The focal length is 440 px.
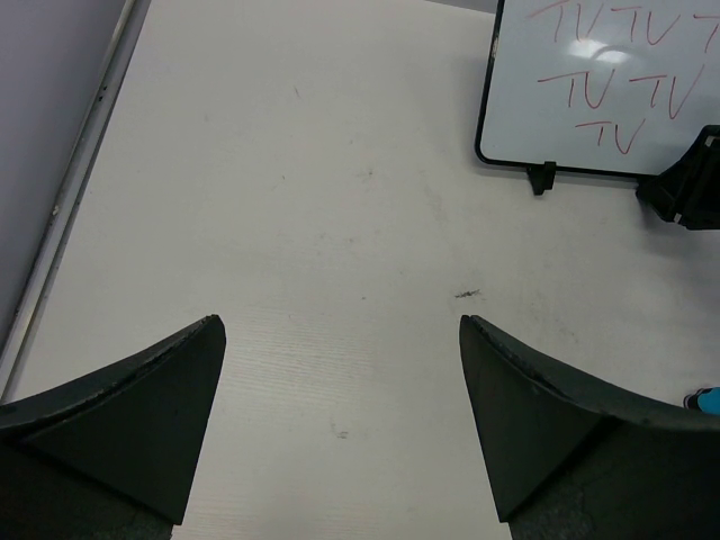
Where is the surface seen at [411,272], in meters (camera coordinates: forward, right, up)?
(0.459, 0.055, 0.002)

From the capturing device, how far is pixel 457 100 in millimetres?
542

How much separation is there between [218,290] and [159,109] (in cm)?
22.4

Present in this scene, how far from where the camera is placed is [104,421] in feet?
0.263

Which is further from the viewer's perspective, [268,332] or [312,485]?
[268,332]

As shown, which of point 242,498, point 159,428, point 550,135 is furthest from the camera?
point 550,135

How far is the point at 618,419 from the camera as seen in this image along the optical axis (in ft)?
0.208

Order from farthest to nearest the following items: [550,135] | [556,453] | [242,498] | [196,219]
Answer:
[550,135] → [196,219] → [242,498] → [556,453]

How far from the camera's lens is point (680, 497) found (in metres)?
0.052

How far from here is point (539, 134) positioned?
0.482 m

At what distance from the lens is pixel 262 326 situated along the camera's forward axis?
0.422 metres

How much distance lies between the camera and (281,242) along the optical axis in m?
0.452

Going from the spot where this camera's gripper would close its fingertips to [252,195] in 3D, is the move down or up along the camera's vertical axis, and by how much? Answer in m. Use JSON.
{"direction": "up", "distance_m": 0.101}

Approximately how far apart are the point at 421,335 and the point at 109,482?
37.4 centimetres

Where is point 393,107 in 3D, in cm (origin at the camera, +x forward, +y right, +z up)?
(52.7, 4.2, 20.0)

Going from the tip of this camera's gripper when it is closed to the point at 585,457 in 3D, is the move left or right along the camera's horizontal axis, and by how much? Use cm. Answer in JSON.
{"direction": "right", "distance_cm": 4.0}

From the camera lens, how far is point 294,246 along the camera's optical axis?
453mm

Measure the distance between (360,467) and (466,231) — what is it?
0.264 meters

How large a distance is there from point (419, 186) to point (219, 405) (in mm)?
306

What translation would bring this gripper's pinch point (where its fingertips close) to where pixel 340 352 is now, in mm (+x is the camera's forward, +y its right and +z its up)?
(273, -12, -57)

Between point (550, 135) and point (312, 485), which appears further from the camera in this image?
point (550, 135)

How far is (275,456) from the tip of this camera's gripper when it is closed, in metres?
0.283

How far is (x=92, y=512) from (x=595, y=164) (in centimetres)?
55.4

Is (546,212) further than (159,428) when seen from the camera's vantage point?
Yes

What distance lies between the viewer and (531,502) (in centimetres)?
8.9

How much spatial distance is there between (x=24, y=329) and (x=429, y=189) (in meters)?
0.425

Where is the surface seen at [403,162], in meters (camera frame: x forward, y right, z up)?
(0.503, 0.052, 0.128)
